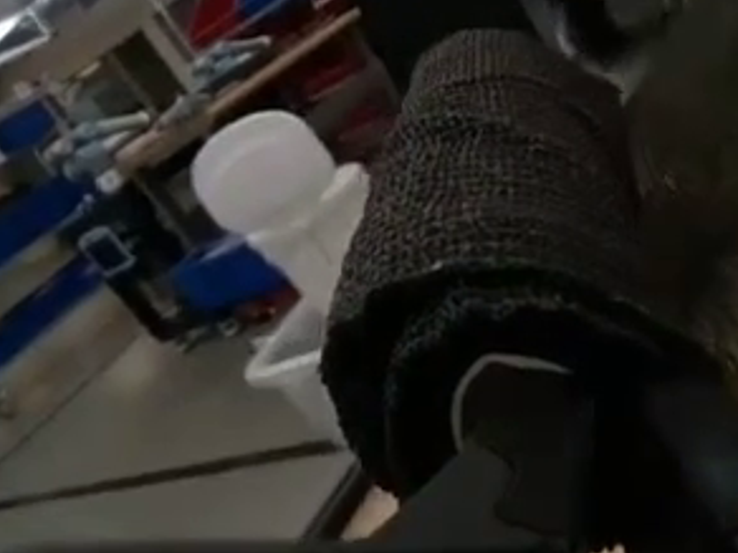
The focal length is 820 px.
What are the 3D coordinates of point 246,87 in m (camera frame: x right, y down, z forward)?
(-0.514, -0.823, 3.666)

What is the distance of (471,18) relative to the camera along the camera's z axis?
15.848ft

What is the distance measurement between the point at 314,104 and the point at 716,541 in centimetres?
424.7

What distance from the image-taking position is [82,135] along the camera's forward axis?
4.10 metres

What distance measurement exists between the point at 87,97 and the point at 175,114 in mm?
2123

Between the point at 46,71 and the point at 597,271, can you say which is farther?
the point at 46,71

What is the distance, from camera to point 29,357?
16.216 ft

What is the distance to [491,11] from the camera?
481.8 centimetres

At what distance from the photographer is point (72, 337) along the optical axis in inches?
197.93

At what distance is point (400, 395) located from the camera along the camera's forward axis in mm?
107

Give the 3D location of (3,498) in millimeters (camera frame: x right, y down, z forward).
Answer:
(-1643, 1016, 4202)

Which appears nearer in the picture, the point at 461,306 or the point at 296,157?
the point at 461,306

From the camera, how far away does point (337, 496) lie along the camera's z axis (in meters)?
0.66

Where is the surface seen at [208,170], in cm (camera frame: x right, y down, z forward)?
(-49.2, -34.0, 272.0)

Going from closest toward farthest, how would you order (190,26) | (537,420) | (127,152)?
(537,420) → (127,152) → (190,26)

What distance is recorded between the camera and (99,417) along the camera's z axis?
4.40 meters

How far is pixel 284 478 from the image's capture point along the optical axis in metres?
2.64

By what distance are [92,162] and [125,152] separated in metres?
0.23

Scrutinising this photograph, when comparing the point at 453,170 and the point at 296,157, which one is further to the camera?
the point at 296,157

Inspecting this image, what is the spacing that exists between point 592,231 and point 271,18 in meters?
5.37

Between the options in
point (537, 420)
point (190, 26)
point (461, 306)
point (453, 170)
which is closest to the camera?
point (537, 420)

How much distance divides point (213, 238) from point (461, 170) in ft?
10.74

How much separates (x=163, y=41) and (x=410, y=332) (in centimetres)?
583.9
